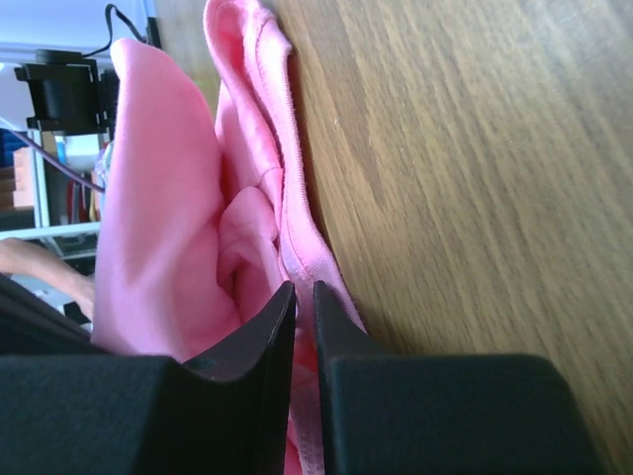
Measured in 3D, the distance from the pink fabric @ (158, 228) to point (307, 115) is 0.070m.
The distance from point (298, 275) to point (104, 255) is 0.070m.
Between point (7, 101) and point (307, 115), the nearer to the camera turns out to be point (307, 115).
